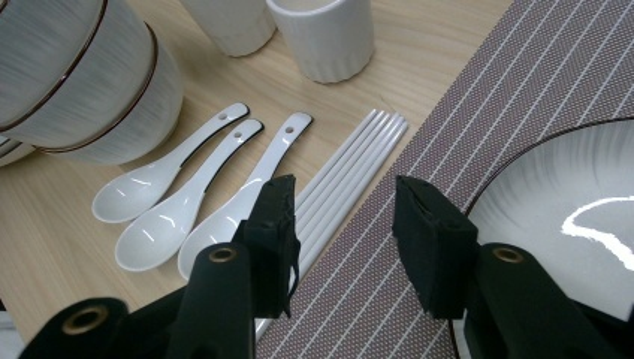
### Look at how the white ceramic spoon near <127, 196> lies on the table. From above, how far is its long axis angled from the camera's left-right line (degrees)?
46 degrees

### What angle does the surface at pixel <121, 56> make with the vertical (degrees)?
5 degrees

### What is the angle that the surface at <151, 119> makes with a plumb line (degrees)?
11 degrees

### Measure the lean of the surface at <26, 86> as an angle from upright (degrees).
9 degrees

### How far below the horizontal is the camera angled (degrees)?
64 degrees

